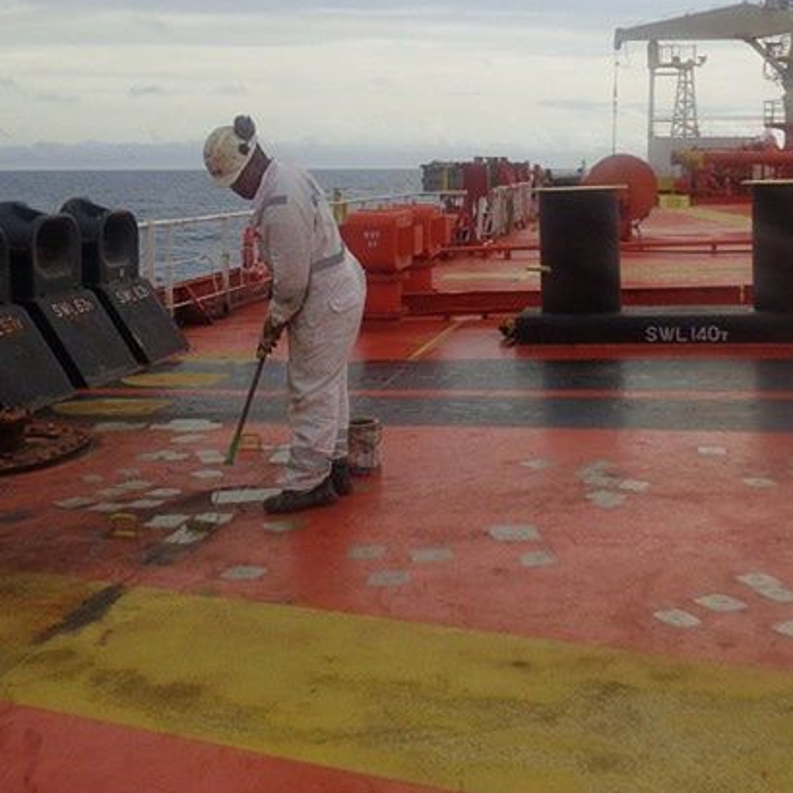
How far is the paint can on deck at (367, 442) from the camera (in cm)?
594.9
